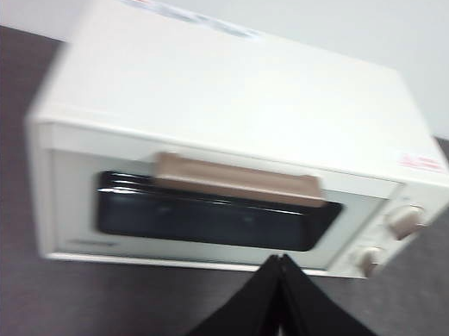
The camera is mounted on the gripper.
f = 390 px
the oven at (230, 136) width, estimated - 0.367 m
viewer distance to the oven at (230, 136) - 0.318 m
